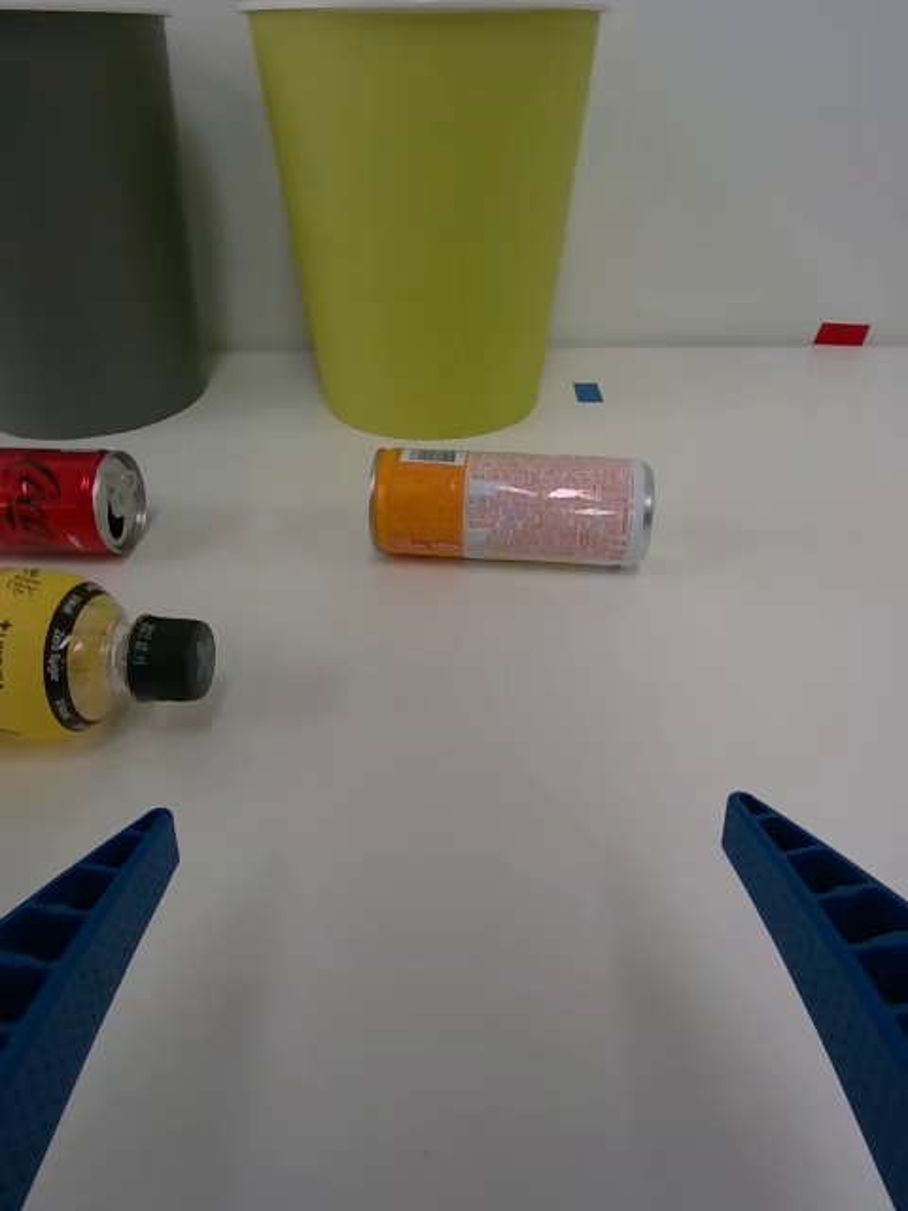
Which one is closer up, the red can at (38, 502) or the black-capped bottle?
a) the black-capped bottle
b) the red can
a
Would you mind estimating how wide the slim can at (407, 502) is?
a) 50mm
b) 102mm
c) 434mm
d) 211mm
a
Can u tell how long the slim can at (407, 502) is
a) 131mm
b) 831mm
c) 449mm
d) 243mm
a
